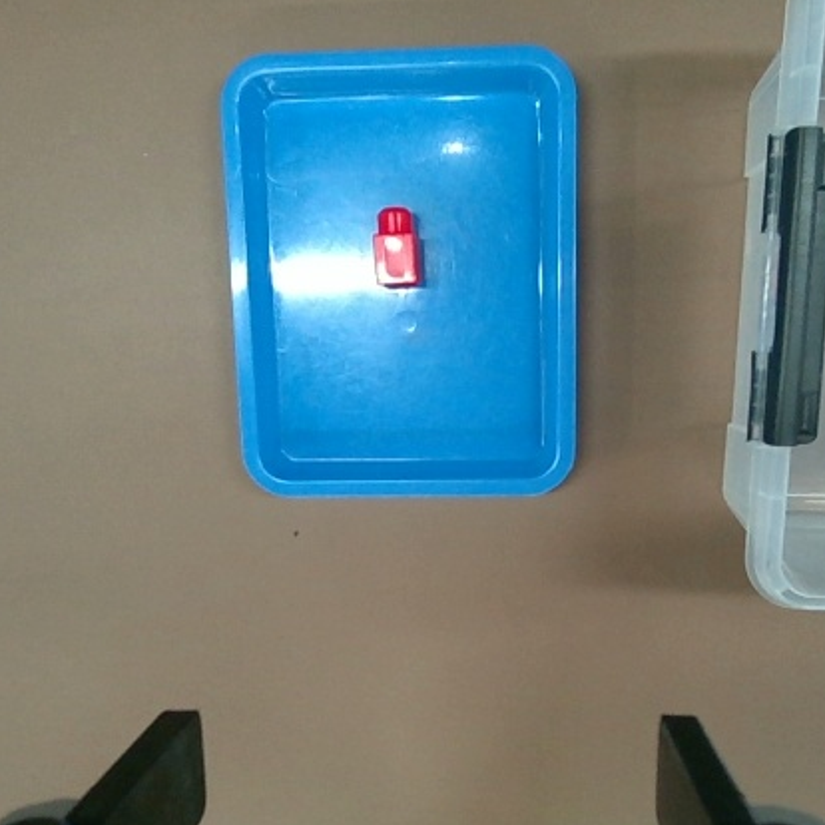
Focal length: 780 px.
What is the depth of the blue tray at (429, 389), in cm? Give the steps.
Real span ≈ 33.1 cm
Edge pixels: (399, 50), (399, 495)
Span in pixels = 495 - 50 = 445 px
Distance from the camera = focal length · real span / span in pixels = 780 · 33.1 / 445 = 58.0 cm
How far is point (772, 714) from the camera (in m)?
0.666
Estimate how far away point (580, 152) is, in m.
0.590
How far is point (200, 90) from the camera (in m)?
0.593
